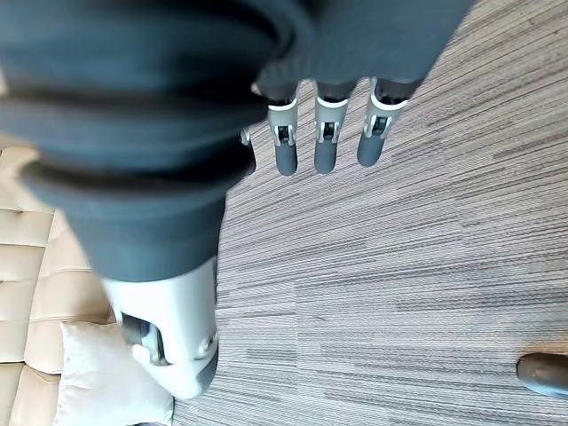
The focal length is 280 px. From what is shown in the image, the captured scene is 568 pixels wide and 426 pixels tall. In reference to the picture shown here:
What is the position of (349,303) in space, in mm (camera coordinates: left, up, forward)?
(-190, -191, 697)

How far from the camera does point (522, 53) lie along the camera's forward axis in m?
0.558

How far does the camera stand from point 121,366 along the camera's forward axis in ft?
3.271

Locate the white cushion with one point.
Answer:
(98, 377)

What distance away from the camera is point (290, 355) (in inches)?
30.51

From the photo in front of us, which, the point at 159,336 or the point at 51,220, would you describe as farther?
the point at 51,220

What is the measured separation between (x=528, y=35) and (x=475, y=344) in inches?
24.94

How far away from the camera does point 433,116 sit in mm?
651

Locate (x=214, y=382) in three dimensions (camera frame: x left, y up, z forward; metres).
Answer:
(0.198, -0.519, 0.937)

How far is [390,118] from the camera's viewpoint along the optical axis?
0.136 m

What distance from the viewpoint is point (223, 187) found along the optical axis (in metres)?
0.063

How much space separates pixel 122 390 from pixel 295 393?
647 millimetres

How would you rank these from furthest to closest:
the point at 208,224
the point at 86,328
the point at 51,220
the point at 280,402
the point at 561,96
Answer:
the point at 51,220, the point at 86,328, the point at 280,402, the point at 561,96, the point at 208,224

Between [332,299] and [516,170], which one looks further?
[332,299]

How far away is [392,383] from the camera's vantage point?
1.968ft

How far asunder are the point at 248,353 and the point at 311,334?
24.4 cm

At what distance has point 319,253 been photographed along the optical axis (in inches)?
30.77

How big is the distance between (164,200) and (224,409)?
1.026m
